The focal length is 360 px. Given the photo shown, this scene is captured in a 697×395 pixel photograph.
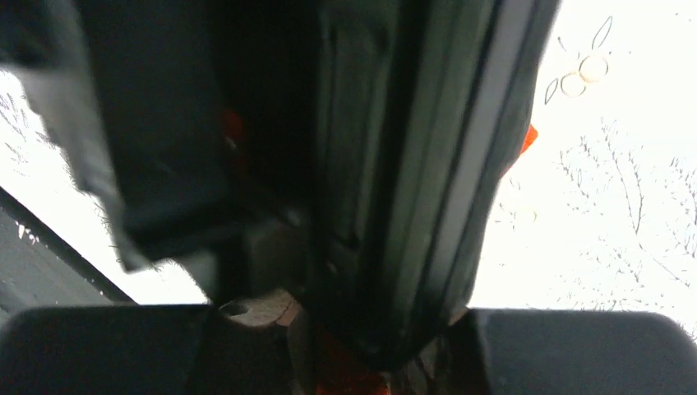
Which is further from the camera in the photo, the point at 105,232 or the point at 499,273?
the point at 105,232

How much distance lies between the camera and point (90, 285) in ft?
0.665

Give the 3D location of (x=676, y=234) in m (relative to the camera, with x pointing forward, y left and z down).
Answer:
(0.137, -0.126, 0.012)

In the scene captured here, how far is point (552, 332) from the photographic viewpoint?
0.032 meters

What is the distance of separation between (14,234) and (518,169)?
0.883ft

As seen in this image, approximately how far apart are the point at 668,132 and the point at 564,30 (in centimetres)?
5.3

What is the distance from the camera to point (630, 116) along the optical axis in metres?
0.129

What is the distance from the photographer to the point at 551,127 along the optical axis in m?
0.135

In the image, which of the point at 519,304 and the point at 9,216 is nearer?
the point at 519,304

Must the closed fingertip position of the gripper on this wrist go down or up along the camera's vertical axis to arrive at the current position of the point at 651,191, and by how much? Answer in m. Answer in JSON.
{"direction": "up", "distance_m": 0.021}

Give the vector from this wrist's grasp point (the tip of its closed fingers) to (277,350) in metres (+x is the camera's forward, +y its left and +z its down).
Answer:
(-0.089, 0.012, 0.008)

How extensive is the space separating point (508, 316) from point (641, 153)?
139mm

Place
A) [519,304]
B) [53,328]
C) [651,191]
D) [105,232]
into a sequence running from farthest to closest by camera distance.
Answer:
[105,232] → [519,304] → [651,191] → [53,328]

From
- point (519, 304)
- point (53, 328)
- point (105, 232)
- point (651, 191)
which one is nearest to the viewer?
point (53, 328)

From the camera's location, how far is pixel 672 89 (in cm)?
12.4

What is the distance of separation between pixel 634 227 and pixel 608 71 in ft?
0.202

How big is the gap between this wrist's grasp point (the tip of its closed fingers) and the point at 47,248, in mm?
180

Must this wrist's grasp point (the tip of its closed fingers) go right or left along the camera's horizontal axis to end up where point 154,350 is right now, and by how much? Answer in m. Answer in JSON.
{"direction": "left", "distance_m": 0.017}

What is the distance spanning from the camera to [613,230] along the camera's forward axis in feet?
0.464

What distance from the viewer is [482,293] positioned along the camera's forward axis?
160 mm

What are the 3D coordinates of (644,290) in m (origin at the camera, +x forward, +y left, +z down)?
(0.146, -0.121, 0.036)

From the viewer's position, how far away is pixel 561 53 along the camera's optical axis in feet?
0.417

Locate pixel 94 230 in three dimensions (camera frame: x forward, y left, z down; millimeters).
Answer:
(191, 139, 16)

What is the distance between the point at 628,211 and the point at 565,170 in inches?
1.15

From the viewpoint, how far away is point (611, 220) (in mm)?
140

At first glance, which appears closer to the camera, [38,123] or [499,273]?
[499,273]

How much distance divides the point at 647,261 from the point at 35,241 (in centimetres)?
30.5
